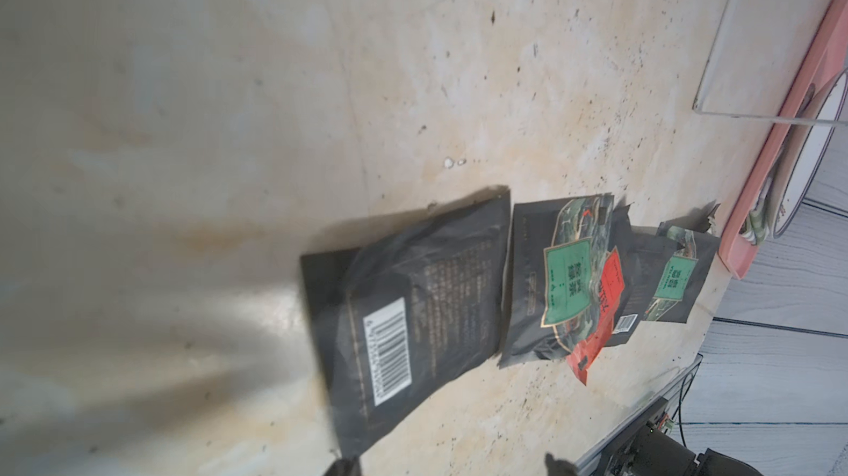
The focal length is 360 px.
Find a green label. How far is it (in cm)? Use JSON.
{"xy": [569, 263], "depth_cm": 18.5}
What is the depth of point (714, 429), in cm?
66.2
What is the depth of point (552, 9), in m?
0.127
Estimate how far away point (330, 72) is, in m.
0.087
